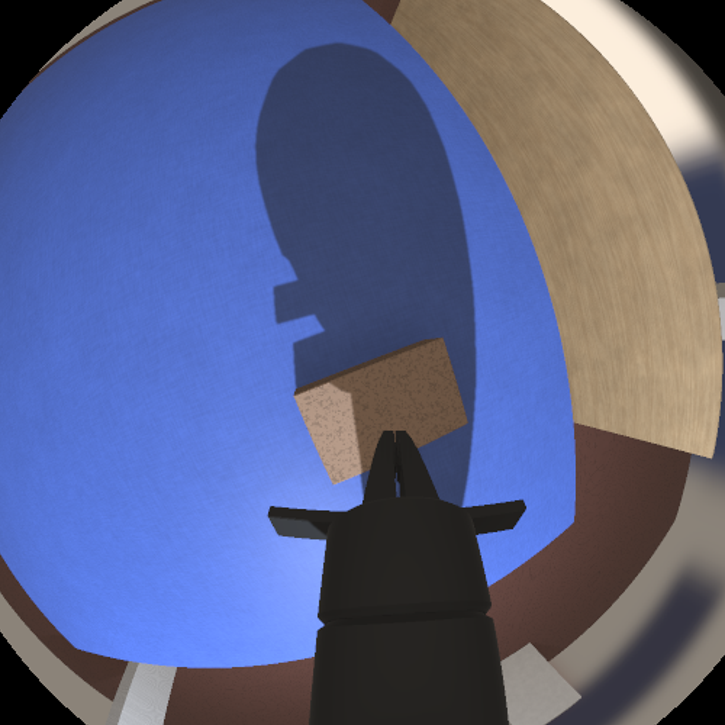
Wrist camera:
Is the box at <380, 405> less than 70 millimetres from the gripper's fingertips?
Yes.

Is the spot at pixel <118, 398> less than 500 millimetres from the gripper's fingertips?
Yes.

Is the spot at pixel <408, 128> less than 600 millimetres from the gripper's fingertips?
Yes.

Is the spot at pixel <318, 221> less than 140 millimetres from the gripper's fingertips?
No.

